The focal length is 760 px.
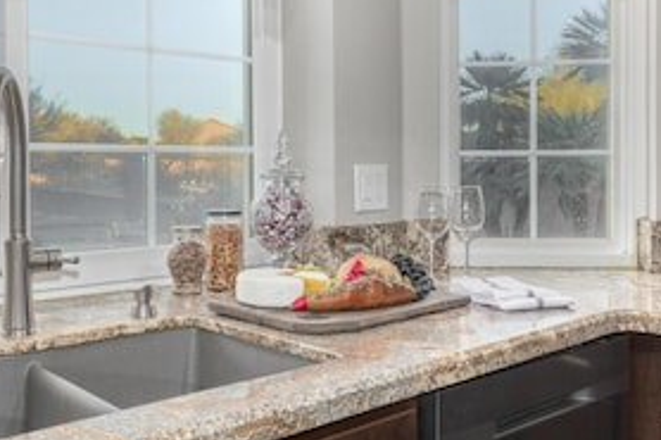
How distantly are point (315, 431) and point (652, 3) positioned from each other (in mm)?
1808

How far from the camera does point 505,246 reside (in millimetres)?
2320

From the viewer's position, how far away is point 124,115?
69.1 inches

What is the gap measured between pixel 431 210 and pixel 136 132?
0.76 meters

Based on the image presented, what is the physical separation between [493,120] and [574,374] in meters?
0.99

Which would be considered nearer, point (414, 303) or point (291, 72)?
point (414, 303)

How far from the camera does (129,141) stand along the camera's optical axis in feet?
5.81

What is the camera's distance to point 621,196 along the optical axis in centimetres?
233

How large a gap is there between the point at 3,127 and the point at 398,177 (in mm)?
1205

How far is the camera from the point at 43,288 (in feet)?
5.19

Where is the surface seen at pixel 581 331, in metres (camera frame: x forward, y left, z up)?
(1.51, -0.47, -0.21)

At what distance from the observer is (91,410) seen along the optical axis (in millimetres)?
1034

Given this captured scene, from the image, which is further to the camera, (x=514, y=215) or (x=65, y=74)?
(x=514, y=215)

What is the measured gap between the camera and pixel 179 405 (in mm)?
934

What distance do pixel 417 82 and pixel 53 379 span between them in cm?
140

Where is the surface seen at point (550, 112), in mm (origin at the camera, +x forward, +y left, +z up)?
(2325, -645, 322)

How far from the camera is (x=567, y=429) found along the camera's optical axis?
150 centimetres

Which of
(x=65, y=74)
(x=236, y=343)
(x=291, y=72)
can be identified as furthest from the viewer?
(x=291, y=72)

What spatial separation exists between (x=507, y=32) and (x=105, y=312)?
1474mm

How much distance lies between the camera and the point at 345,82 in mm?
2044

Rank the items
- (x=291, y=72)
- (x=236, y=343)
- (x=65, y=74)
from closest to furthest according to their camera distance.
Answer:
1. (x=236, y=343)
2. (x=65, y=74)
3. (x=291, y=72)

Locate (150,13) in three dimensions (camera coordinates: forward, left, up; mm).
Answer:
(1815, 443, 509)

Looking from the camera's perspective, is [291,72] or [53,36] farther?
[291,72]
